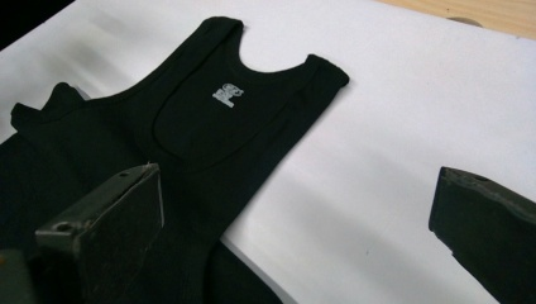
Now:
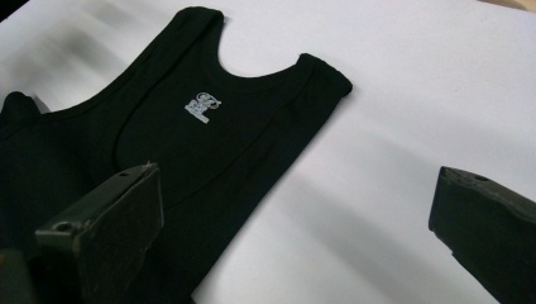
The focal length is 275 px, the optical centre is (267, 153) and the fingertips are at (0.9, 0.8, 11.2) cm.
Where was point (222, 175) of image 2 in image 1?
[246, 145]
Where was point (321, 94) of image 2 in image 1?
[325, 85]
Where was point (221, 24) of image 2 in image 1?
[241, 31]
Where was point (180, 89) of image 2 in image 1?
[208, 80]
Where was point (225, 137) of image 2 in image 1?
[248, 117]
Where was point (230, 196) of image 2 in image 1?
[253, 160]
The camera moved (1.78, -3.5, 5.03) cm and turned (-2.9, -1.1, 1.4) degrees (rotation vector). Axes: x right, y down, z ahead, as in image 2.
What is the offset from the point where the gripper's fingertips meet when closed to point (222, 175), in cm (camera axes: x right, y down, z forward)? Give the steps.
Match in image 1: (246, 145)
Lens distortion: small
With the camera's turn undone = (246, 145) rotated by (2.9, 1.1, -1.4) degrees = (251, 132)
Parallax in y = 132 - 175 = -43 px
Pixels from centre = 132 - 153 = -21 px
Depth = (focal length · move down - pixels from centre · move ahead) / parallax = (275 · (-3.5) - (-21) · 5.03) / (-43) = (-962.5 - (-105.63)) / (-43) = -856.87 / (-43) = 19.9 cm
Right of the camera = (x - centre x) · depth / focal length = (222 - 267) · 19.9 / 275 = -3.3 cm
Down from the camera = (y - centre y) · depth / focal length = (175 - 153) · 19.9 / 275 = 1.6 cm
From the fingertips = (right, down, depth) - fingertips = (-3.3, 1.6, 19.9) - (0.9, 0.8, 11.2) = (-4.2, 0.8, 8.7) cm
Between the fingers? no
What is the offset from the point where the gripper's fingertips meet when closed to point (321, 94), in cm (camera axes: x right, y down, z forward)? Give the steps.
Match in image 1: (325, 85)
Lens distortion: small
With the camera's turn undone = (325, 85) rotated by (2.9, 1.1, -1.4) degrees = (330, 68)
Parallax in y = 68 - 94 = -26 px
Pixels from centre = 68 - 153 = -85 px
Depth = (focal length · move down - pixels from centre · move ahead) / parallax = (275 · (-3.5) - (-85) · 5.03) / (-26) = (-962.5 - (-427.55)) / (-26) = -534.95 / (-26) = 20.6 cm
Right of the camera = (x - centre x) · depth / focal length = (321 - 267) · 20.6 / 275 = 4.0 cm
Down from the camera = (y - centre y) · depth / focal length = (94 - 153) · 20.6 / 275 = -4.4 cm
From the fingertips = (right, down, depth) - fingertips = (4.0, -4.4, 20.6) - (0.9, 0.8, 11.2) = (3.1, -5.2, 9.4) cm
Between the fingers? no
